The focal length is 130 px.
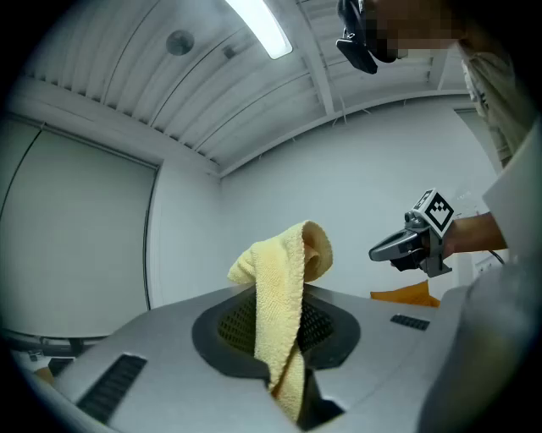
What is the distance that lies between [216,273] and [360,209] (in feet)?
6.333

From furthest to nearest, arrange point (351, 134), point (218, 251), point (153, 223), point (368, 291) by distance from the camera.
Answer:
point (218, 251)
point (351, 134)
point (153, 223)
point (368, 291)

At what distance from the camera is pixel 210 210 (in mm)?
1897

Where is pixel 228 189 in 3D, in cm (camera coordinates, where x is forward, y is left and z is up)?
(221.9, 77.6, 49.2)

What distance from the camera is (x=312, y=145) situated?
1.571 m

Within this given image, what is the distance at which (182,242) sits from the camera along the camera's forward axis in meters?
1.361

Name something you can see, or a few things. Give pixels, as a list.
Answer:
- cloth (274,271)

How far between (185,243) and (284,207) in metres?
1.329

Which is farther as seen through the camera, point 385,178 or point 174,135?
point 174,135

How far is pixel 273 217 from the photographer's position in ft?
5.414

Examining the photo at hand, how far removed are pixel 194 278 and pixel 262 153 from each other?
2.075 metres

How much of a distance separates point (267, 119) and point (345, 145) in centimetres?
109.5

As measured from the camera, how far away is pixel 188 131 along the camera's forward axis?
1.453 m

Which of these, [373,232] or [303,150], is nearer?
[373,232]

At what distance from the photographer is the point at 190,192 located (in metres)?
1.670

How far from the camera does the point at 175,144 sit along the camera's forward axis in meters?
1.502

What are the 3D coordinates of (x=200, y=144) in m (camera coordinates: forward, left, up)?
(1.714, 1.120, 1.141)

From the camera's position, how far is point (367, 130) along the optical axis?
1.214 metres
